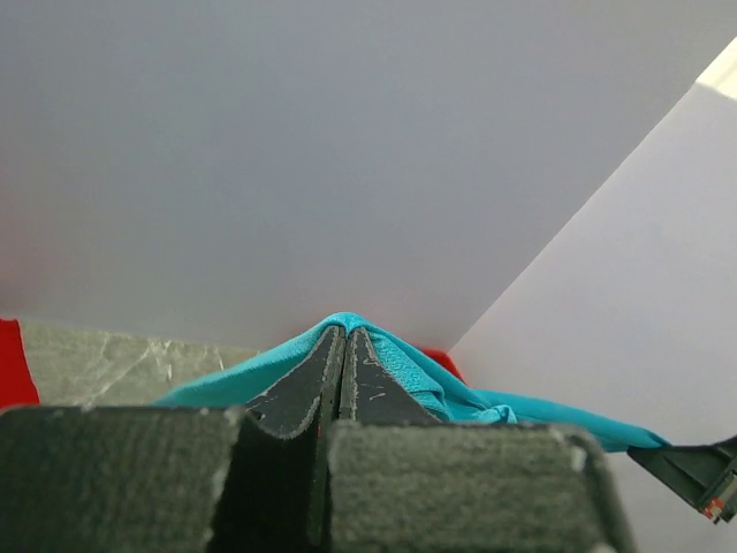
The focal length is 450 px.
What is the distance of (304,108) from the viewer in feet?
2.09

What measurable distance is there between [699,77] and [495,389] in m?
0.76

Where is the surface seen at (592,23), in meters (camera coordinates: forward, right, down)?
(0.704, 0.357, -0.404)

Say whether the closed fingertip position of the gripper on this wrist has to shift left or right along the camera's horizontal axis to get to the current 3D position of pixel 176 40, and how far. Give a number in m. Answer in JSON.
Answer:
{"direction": "left", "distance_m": 0.219}

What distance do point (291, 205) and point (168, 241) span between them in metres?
0.20

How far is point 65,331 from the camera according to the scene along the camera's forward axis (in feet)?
2.37

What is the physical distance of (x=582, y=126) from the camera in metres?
0.84

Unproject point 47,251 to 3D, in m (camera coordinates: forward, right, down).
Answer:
(0.646, -0.462, -0.040)

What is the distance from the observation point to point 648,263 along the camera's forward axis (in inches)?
33.76

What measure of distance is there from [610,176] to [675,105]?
170mm

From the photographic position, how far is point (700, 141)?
0.83 m

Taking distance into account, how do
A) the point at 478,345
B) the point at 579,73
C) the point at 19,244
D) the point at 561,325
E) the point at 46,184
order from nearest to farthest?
the point at 46,184 → the point at 19,244 → the point at 579,73 → the point at 561,325 → the point at 478,345

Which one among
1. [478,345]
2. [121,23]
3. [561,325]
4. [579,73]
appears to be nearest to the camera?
[121,23]

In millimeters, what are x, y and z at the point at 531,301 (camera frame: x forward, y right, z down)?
(1039, 380, 50)

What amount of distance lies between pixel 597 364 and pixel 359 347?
91.9cm

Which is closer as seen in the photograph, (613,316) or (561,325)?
(613,316)

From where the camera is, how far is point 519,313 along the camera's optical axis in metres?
1.06

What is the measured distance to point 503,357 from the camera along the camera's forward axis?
1.07 meters

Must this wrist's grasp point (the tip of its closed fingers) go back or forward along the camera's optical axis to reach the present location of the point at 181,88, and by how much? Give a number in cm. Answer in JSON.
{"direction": "forward", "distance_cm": 41.5}

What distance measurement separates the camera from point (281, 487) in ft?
0.17

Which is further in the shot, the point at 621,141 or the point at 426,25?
the point at 621,141

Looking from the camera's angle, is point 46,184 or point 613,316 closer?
point 46,184

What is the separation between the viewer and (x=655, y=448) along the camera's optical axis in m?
0.49

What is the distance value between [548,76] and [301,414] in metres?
0.82

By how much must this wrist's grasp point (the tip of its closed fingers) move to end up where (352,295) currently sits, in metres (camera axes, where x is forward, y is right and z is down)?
(0.779, -0.023, 0.015)

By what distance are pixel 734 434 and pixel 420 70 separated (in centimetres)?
75.2

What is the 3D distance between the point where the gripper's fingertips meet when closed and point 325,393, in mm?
61
